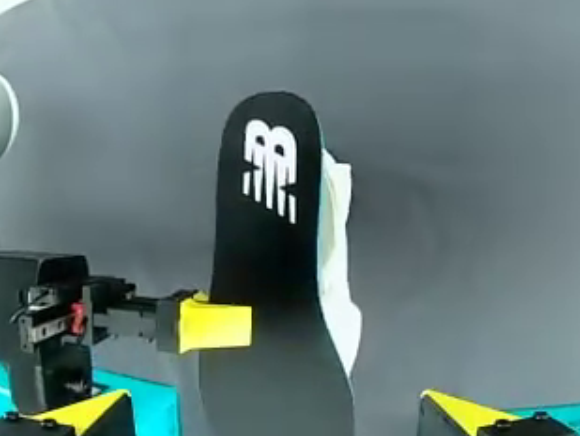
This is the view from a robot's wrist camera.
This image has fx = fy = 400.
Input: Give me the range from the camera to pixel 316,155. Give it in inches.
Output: In camera coordinates, pixel 316,155 has a depth of 8.5 in.
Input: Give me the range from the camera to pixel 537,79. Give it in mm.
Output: From where the picture was taken, pixel 537,79 is about 421 mm away.
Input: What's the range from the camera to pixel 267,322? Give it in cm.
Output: In this image, the depth of pixel 267,322 is roughly 21.0 cm.
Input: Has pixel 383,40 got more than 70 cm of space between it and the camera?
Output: No.
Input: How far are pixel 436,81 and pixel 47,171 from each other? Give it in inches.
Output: Pixel 436,81 and pixel 47,171 sit about 22.4 in from each other.
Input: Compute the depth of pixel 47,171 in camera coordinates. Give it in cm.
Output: The camera is separated from pixel 47,171 by 53.6 cm.
